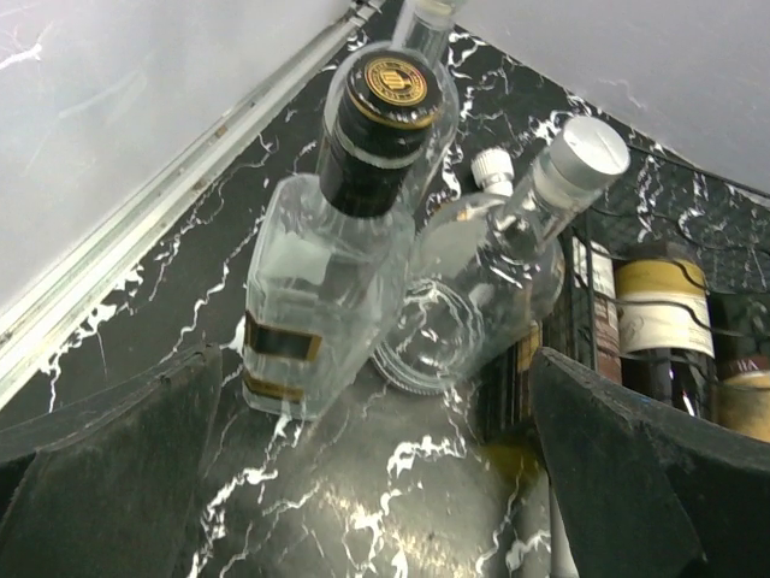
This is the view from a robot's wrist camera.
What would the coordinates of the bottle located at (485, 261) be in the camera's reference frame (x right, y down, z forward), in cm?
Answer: (5.8, -1.8, 29.1)
